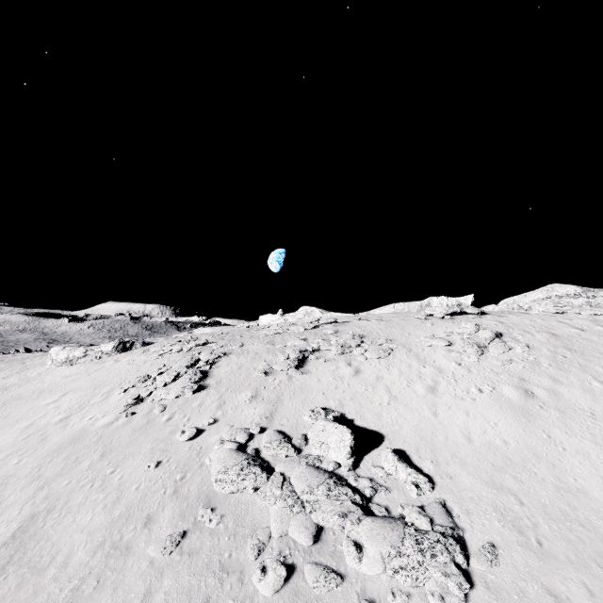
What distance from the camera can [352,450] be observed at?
12.6m

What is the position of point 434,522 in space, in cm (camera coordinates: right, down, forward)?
(427, 708, 966)

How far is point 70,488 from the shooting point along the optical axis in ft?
42.2

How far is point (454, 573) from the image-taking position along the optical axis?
26.9ft

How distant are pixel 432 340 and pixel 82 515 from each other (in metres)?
21.3

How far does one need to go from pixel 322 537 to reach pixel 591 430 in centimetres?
1235

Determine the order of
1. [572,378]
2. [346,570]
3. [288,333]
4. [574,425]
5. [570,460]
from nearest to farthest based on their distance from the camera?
[346,570], [570,460], [574,425], [572,378], [288,333]

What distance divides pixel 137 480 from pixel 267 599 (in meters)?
7.60

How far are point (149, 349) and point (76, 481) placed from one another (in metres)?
21.9

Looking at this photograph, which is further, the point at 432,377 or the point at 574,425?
the point at 432,377

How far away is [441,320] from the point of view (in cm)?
2600

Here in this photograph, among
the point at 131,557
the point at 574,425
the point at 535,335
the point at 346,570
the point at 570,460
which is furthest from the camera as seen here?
the point at 535,335

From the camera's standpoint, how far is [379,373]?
1914cm

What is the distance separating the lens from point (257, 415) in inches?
638

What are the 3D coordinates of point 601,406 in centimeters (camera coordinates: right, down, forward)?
(1397, 489, 1404)

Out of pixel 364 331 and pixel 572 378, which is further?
pixel 364 331

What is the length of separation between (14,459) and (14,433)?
13.0ft

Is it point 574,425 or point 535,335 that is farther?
point 535,335

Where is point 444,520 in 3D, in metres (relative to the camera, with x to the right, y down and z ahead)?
(4.60, 7.06, 9.71)

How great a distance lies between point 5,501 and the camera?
1280 cm

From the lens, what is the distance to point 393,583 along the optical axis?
27.1 feet

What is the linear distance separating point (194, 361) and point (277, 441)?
42.9ft

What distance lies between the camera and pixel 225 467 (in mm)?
12445
